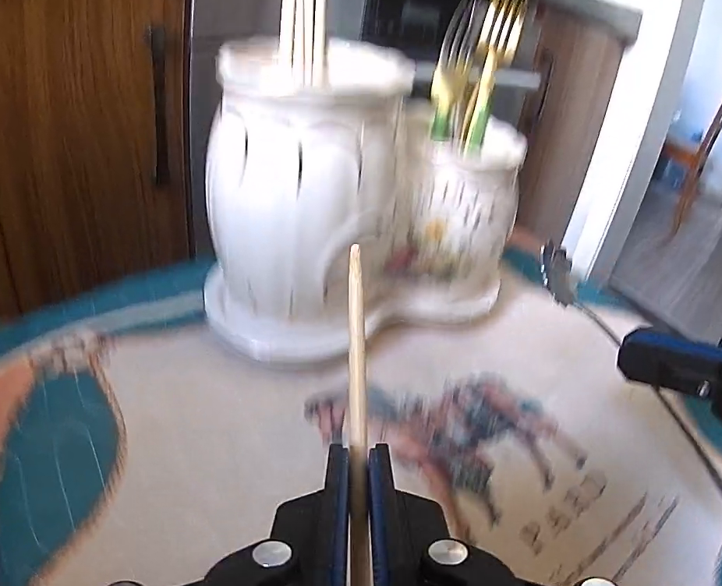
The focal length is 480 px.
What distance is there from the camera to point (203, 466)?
19.6cm

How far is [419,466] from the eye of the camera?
215 millimetres

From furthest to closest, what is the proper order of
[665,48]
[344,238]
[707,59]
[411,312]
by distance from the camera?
[707,59], [665,48], [411,312], [344,238]

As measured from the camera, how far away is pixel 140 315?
0.264 m

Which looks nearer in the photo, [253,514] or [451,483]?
[253,514]

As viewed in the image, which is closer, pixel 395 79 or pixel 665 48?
pixel 395 79

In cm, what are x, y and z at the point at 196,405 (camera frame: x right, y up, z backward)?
(-8.2, -5.4, -22.2)

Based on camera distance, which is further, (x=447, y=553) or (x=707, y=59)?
(x=707, y=59)

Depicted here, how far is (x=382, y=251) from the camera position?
0.733ft

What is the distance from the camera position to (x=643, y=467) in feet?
0.734

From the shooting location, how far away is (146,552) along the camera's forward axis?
0.157 m

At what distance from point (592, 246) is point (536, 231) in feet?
0.756

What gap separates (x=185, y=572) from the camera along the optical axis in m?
0.155

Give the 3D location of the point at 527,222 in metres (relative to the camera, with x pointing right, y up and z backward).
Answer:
(0.378, 0.166, -1.043)

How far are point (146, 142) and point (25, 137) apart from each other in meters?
0.116

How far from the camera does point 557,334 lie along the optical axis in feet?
1.018

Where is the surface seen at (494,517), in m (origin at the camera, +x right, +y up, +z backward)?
(0.061, -0.101, -0.194)

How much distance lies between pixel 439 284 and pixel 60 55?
1.116ft

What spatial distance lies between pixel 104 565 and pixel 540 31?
0.888 m

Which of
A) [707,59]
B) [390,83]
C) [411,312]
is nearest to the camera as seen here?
[390,83]

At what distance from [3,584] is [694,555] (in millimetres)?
329

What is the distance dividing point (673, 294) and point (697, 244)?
790mm

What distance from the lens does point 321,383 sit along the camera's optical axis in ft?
0.813
